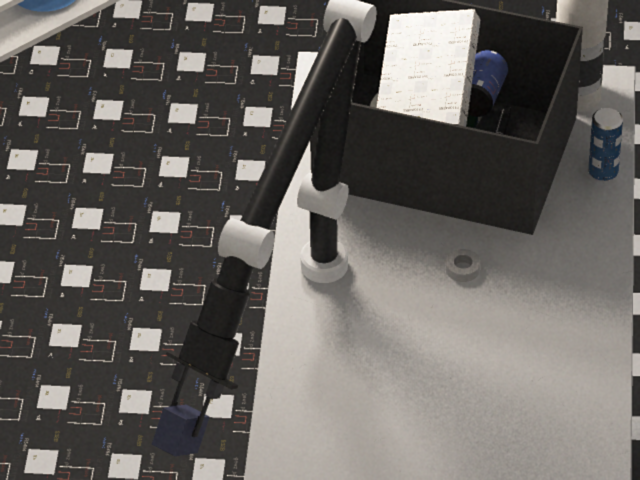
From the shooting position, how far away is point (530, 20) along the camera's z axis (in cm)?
494.7

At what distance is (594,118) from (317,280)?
1.822 feet

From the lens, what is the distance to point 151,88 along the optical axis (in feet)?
20.552

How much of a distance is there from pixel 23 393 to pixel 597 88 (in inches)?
53.65

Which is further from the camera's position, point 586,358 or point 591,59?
point 591,59

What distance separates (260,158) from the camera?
6.110m

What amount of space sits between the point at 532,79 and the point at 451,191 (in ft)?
0.992

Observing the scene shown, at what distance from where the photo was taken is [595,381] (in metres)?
4.665

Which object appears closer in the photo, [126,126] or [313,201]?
[313,201]

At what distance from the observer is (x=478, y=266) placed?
4818 mm

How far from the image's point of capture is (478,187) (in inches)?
190.95

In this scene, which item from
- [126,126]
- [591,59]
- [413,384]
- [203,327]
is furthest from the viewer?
[126,126]

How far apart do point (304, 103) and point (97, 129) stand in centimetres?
178.1

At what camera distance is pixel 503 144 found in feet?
15.608

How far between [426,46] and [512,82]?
0.231 m

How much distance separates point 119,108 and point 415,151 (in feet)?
4.977

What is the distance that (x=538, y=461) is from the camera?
455.2 cm

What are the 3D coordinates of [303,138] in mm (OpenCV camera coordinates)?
(-26, -158, 4432)

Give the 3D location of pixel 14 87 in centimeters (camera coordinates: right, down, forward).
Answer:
(-67.2, -33.5, 627.3)

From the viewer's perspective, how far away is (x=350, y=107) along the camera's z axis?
4641 millimetres

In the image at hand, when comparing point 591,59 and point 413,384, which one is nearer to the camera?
point 413,384

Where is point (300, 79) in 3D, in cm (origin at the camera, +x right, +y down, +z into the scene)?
(-3.5, -29.1, 516.6)

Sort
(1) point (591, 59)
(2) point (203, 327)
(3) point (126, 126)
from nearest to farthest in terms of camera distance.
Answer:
1. (2) point (203, 327)
2. (1) point (591, 59)
3. (3) point (126, 126)
